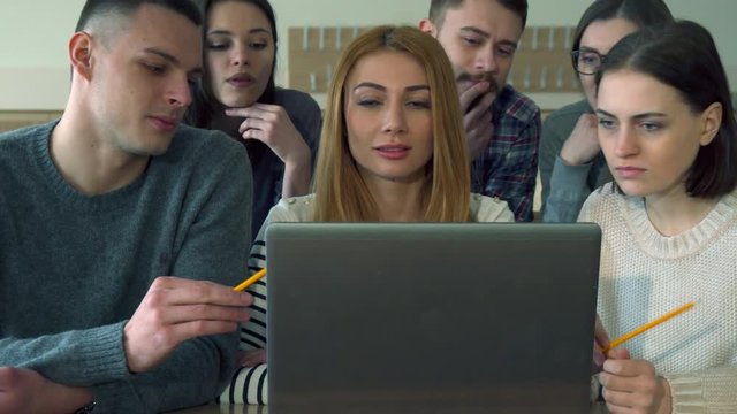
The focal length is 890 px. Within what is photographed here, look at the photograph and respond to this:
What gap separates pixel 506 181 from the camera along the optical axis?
2.14m

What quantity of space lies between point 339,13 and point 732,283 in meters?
2.57

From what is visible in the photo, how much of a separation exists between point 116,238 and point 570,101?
2.74 metres

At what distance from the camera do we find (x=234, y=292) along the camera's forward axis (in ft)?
3.60

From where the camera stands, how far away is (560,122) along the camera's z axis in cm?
238

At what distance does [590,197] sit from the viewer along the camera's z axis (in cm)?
167

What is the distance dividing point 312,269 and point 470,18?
4.49 feet

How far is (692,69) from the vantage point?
1.47 meters

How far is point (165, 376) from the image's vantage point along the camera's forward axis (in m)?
1.23

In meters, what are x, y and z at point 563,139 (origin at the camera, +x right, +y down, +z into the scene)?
(0.52, -0.18, 2.38)

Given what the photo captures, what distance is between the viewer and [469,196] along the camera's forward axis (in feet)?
5.21

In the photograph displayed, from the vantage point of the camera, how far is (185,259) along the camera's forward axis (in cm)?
142

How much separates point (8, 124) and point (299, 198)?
8.16 feet

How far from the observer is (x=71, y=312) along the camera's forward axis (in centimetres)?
142

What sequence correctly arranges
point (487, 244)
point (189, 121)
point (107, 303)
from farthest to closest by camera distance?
point (189, 121) → point (107, 303) → point (487, 244)

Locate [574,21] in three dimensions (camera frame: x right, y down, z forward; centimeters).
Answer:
(86, -78, 374)

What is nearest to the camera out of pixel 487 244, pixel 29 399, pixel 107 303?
pixel 487 244

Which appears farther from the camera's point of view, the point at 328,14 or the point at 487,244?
the point at 328,14

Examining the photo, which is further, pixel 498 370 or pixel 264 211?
pixel 264 211

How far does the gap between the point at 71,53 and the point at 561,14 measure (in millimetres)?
2627

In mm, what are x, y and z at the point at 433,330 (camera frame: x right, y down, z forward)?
(66, 126, 912)

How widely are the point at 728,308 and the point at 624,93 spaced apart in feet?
1.26

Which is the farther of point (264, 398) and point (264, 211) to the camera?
point (264, 211)
